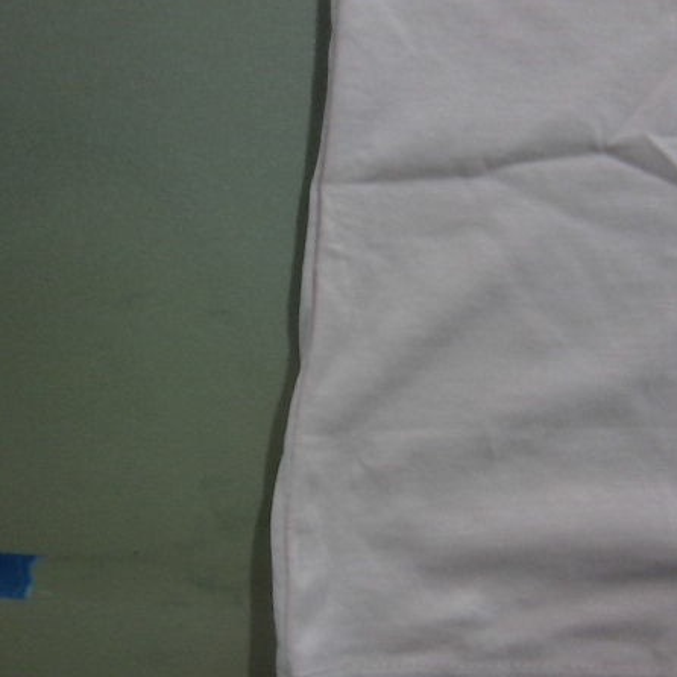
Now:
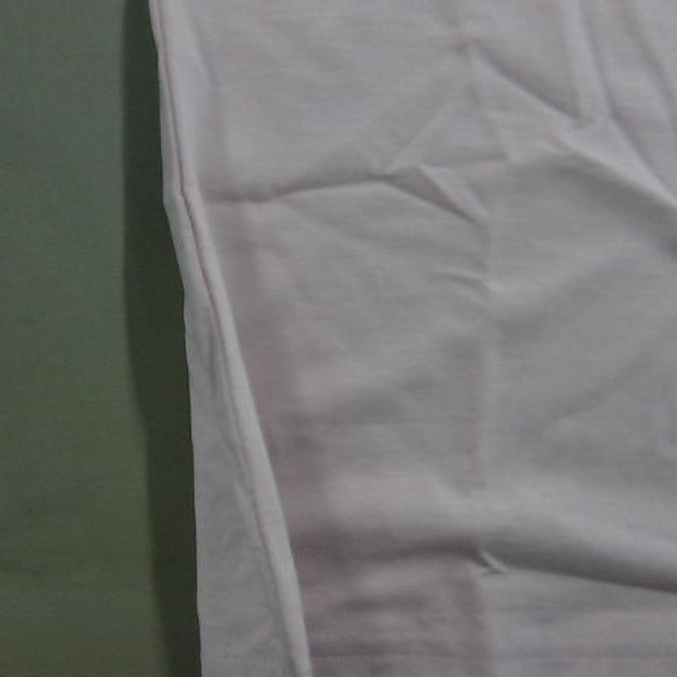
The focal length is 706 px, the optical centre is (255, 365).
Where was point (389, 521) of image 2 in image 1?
[621, 538]
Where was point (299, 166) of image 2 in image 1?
[513, 137]
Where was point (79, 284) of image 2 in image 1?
[275, 271]
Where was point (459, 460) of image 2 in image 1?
out of view
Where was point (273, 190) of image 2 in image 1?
[485, 165]
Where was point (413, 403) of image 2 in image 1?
[646, 403]
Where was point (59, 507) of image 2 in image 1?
[256, 517]
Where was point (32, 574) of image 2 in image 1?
[227, 591]
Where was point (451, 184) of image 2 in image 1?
out of view
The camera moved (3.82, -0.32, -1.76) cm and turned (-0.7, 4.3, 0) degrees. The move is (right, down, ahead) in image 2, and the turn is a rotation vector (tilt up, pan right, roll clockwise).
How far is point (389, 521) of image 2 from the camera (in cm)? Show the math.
Match in image 1: (621, 538)
Lens distortion: small
Corrected for the turn = (621, 538) rotated by (0.7, -4.3, 0) degrees = (555, 523)
Shift in x = 555 - 389 = 166 px
Pixels from centre = 555 - 255 = 300 px
Depth = (focal length · move right - pixels from centre · move ahead) / shift = (706 · 3.82 - 300 · (-1.76)) / 166 = (2696.92 - (-528)) / 166 = 3224.92 / 166 = 19.4 cm
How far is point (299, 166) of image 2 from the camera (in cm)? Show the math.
Match in image 1: (513, 137)
Lens distortion: small
Corrected for the turn = (513, 137) rotated by (0.7, -4.3, 0) degrees = (455, 133)
Shift in x = 455 - 299 = 156 px
Pixels from centre = 455 - 255 = 200 px
Depth = (focal length · move right - pixels from centre · move ahead) / shift = (706 · 3.82 - 200 · (-1.76)) / 156 = (2696.92 - (-352)) / 156 = 3048.92 / 156 = 19.5 cm
